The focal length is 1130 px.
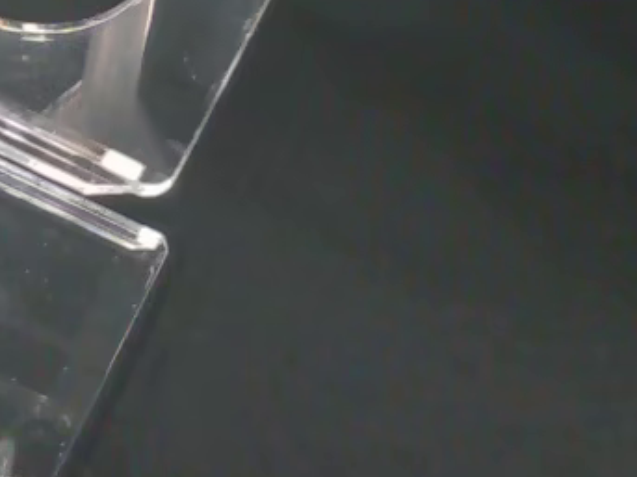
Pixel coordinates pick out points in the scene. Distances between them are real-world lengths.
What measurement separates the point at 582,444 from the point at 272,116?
163mm

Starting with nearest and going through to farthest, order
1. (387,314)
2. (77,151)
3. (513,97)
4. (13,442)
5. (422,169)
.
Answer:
1. (77,151)
2. (13,442)
3. (387,314)
4. (422,169)
5. (513,97)

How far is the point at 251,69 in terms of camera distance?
1.394 feet

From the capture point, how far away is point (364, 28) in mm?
449

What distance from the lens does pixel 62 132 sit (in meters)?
0.183

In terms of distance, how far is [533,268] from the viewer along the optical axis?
1.396 feet

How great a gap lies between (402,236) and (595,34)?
0.476 feet

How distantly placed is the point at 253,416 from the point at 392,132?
0.127 m

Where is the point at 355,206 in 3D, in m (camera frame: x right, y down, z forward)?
(0.014, -0.012, 0.413)

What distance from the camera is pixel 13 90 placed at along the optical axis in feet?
0.602

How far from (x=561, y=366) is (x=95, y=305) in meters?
0.168

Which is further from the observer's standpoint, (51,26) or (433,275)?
(433,275)

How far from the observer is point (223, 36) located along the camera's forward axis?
0.648 ft

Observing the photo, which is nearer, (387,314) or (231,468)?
(231,468)

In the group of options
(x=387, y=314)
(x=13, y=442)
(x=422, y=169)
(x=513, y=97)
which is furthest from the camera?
(x=513, y=97)

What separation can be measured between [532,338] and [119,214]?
0.154m

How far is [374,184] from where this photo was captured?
42.0 cm

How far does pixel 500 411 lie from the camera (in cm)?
39.7

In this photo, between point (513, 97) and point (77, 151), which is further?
point (513, 97)

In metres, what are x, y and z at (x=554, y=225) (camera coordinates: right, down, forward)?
(0.091, -0.005, 0.437)

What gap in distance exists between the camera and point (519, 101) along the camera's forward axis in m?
0.458

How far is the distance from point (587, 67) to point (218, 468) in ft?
0.778

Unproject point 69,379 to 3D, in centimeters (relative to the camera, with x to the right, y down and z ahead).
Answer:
(-7.6, 4.3, 35.5)
